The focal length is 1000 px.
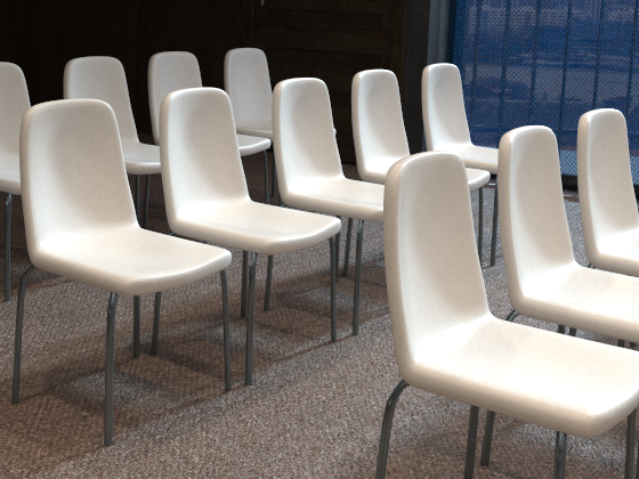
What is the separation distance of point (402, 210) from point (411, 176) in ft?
0.30

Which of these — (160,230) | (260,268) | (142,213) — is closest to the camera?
(260,268)

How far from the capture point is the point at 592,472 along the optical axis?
280 centimetres

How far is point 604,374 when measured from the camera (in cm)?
225

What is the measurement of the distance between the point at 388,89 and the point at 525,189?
1.82 m

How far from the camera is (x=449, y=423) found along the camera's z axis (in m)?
3.05

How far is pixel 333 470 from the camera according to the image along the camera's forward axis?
2737mm

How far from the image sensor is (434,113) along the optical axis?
16.3 ft

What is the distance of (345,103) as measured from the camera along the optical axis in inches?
279

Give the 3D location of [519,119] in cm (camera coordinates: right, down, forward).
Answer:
(131, -79, 656)

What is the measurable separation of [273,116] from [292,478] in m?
1.61

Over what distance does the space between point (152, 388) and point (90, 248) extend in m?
0.49

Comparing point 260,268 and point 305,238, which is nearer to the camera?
point 305,238

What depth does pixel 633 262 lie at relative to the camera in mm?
3117

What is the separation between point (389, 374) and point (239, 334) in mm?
615

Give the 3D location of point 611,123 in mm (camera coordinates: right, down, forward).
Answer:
(976, -391, 3375)

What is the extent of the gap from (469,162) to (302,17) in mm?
2818

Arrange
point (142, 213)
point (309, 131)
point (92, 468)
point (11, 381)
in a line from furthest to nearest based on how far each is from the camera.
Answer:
point (142, 213) → point (309, 131) → point (11, 381) → point (92, 468)

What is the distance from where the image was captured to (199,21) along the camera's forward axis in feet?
25.0

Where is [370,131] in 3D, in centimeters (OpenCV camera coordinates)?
(23, -49, 452)

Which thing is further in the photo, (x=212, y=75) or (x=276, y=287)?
(x=212, y=75)

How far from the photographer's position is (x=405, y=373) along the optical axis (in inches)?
86.8

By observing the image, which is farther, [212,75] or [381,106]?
[212,75]
